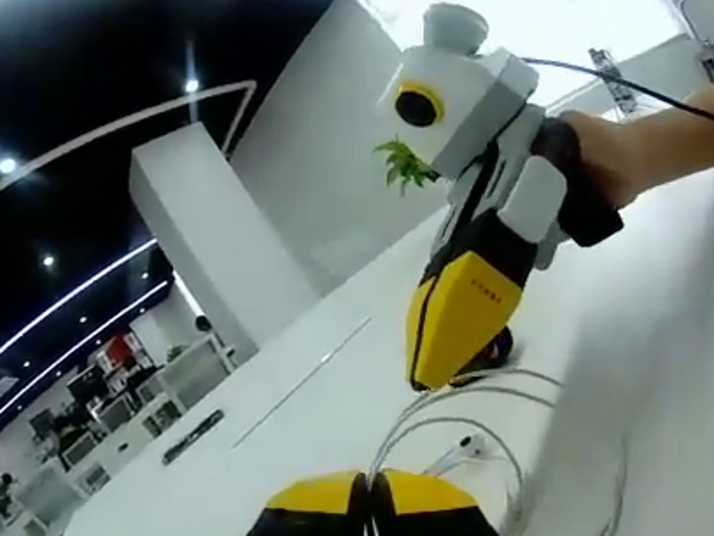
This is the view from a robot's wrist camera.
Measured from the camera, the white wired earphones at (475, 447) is 0.5 ft away.
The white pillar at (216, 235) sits 9.1 ft from the camera.
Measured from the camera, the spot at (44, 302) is 11.6 ft away.
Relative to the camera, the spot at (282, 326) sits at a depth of 9.4 ft.
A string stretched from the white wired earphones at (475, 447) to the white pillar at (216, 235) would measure 9.5 ft.
